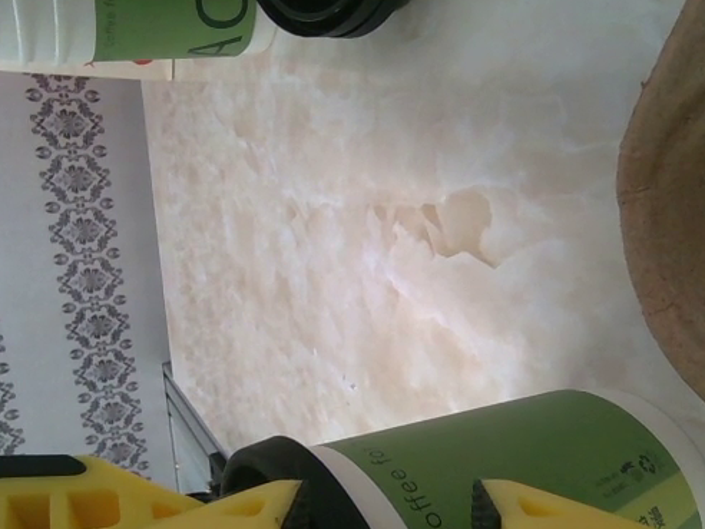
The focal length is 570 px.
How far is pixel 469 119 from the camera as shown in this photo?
202mm

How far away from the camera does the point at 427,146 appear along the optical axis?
22.5cm

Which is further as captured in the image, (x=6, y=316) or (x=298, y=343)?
(x=6, y=316)

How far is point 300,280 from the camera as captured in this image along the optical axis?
0.345m

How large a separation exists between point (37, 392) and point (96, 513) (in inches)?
25.62

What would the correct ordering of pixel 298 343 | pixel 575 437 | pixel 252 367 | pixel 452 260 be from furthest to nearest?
pixel 252 367 > pixel 298 343 > pixel 452 260 > pixel 575 437

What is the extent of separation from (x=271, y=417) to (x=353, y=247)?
19.8cm

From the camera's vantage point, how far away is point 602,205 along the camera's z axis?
159 millimetres

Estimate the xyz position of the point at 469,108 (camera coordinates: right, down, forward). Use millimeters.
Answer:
(42, -55, 201)

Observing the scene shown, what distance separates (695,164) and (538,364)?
0.105 metres

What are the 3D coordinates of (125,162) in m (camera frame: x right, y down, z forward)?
(-0.266, -0.119, 0.688)

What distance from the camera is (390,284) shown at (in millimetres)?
261

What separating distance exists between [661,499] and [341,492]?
0.081 m

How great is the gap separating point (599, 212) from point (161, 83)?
498 millimetres

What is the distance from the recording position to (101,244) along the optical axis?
691 mm

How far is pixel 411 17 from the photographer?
0.222 meters

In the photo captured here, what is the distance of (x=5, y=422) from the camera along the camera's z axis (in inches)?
26.52

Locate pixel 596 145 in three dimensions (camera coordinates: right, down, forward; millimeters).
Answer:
(70, -34, 158)

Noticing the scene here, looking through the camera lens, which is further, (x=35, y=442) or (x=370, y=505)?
(x=35, y=442)

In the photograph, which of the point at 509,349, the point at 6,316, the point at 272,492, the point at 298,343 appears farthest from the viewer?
the point at 6,316

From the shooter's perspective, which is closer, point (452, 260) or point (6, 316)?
point (452, 260)

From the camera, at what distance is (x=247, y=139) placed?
388mm

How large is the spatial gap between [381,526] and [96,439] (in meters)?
0.743
